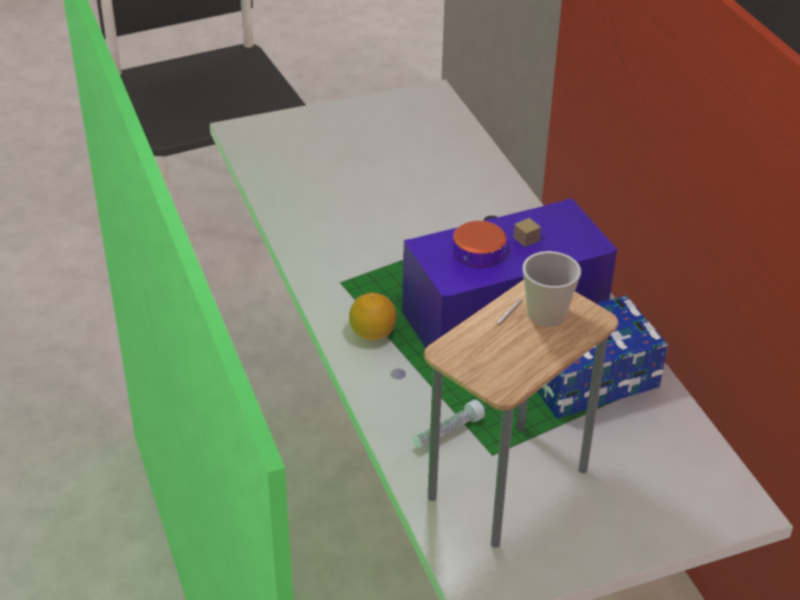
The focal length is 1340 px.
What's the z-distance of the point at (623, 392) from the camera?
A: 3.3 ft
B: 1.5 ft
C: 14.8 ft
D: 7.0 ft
D: 7.0 ft
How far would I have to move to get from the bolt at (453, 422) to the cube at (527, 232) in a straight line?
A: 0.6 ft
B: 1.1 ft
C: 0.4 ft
B: 1.1 ft
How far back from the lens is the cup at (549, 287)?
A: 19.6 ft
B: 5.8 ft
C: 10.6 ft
B: 5.8 ft
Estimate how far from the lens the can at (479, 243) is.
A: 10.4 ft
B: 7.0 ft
B: 7.0 ft
